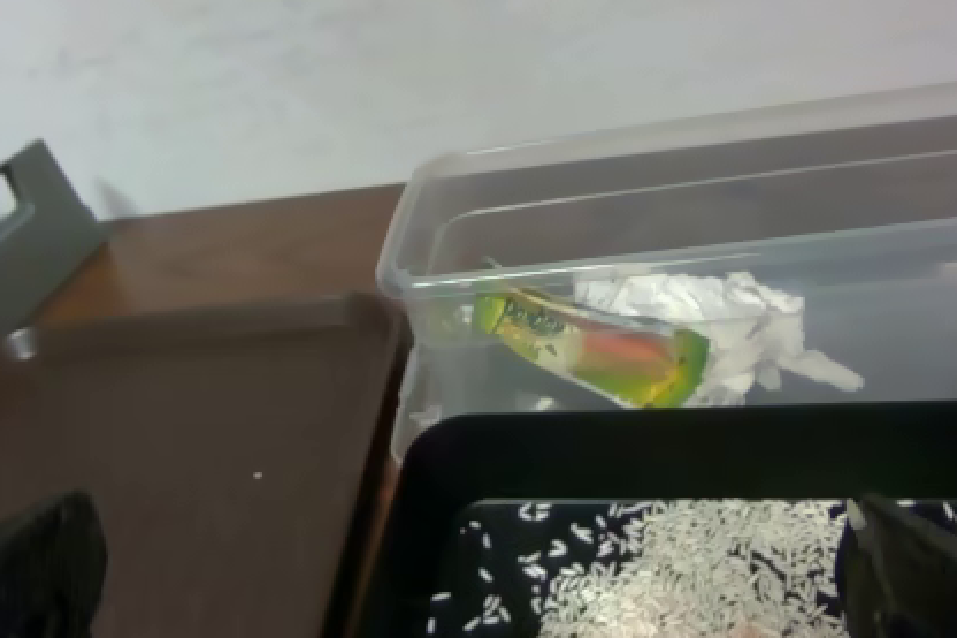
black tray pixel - x=491, y=459
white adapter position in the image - Not found.
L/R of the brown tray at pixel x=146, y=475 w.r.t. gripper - Left.
